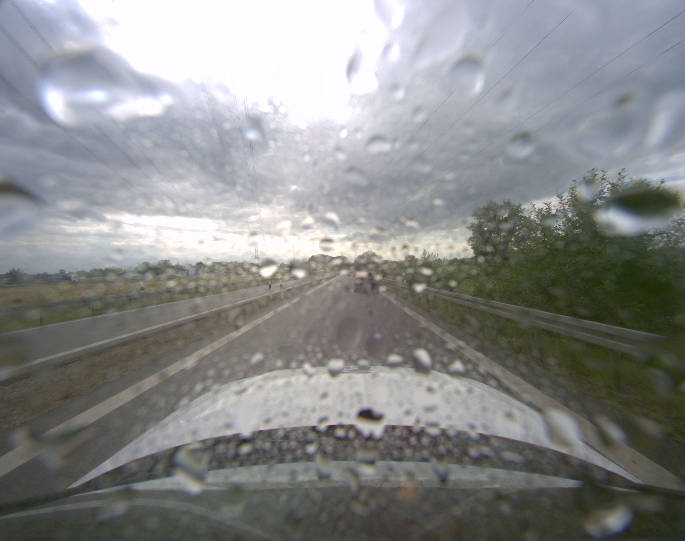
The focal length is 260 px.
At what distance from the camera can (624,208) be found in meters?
5.32

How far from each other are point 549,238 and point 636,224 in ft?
6.19

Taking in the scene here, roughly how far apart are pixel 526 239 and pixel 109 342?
11203 millimetres

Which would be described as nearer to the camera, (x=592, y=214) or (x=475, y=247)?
(x=592, y=214)

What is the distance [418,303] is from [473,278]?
8.10 feet

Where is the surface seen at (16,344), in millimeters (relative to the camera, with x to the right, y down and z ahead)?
(-8340, 1880, 6460)

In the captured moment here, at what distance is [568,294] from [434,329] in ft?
12.5

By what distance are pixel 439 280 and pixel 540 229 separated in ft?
33.4

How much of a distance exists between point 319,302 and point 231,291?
16.5 m

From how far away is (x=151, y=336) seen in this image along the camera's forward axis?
6.57 meters

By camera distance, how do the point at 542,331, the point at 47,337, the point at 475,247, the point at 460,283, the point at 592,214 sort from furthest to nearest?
the point at 475,247 > the point at 460,283 > the point at 47,337 > the point at 592,214 > the point at 542,331

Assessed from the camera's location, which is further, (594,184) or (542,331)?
(594,184)

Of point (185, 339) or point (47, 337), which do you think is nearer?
point (185, 339)

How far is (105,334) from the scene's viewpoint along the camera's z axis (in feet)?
23.1

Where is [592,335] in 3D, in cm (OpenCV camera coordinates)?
(338, 91, 354)

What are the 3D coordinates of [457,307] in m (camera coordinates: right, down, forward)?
(4.12, 1.40, 9.54)

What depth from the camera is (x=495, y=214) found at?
3100 inches

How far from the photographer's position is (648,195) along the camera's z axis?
5744 mm

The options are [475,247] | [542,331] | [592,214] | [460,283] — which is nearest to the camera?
[542,331]

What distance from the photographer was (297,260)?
15.4 metres

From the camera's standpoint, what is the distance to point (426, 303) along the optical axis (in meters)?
10.7

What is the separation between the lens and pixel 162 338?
20.3 feet

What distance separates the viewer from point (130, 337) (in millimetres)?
6583
